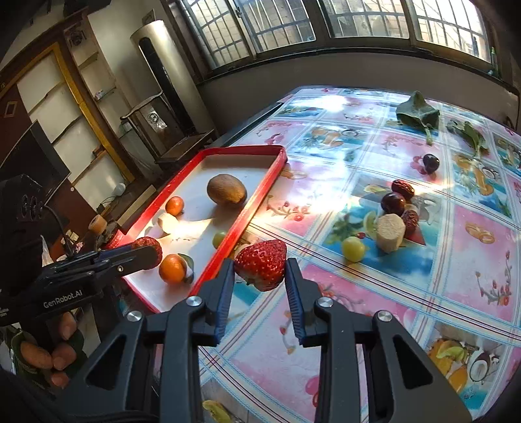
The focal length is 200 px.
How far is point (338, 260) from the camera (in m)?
0.179
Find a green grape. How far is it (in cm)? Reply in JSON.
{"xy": [353, 249], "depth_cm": 16.4}
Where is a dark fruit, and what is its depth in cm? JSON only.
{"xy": [393, 201], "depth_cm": 17.4}
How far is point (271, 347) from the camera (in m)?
0.144
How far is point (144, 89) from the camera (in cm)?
147.5
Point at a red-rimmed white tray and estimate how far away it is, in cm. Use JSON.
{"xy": [257, 165], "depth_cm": 33.1}
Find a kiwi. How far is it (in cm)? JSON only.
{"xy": [225, 190], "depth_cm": 25.5}
